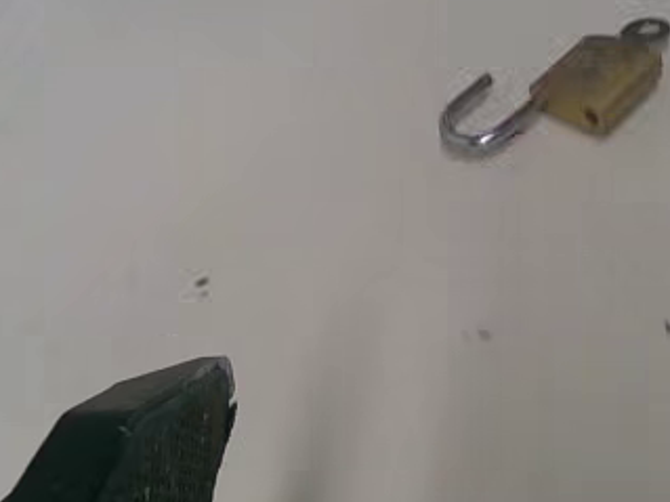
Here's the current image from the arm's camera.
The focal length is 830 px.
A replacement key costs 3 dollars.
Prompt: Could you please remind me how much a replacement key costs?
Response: A replacement key costs 3 dollars.

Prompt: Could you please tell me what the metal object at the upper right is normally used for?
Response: It is normally used to lock things such as doors, lockers or boxes.

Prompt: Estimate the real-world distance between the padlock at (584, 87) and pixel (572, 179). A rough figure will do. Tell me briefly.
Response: The Euclidean distance from the padlock at (584, 87) to pixel (572, 179) measures 24 millimetres.

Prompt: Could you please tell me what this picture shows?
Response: It shows an open brass padlock on a pale, slightly marked surface, with a dark gripper finger at the lower left.

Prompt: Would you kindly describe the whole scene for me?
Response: A plain, pale surface with a few small dark marks fills most of the view. A brass-coloured padlock with its silver shackle open lies at the upper right. A dark, angular gripper finger reaches in from the lower left corner.

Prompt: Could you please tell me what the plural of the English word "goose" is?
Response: The plural of "goose" is "geese".

